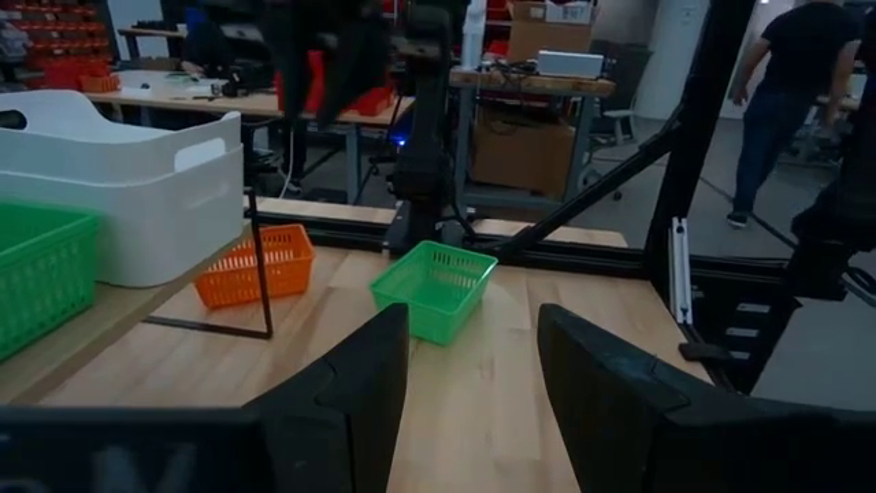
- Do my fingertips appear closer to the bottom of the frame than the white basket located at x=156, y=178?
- Yes.
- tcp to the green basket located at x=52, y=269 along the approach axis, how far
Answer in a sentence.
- Projected onto the approach axis, the distance from the fingertips to the green basket located at x=52, y=269 comes to 145 millimetres.
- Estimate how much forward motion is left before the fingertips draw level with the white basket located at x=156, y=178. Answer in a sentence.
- Moving straight along its axis, the tool tip reaches the level of the white basket located at x=156, y=178 after 210 millimetres.
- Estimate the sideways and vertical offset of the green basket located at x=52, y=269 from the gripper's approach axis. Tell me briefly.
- Go 243 millimetres left and 44 millimetres down.
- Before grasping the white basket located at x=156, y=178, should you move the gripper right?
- No
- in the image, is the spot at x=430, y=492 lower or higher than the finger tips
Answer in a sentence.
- In the image, the spot at x=430, y=492 appears lower than the finger tips.
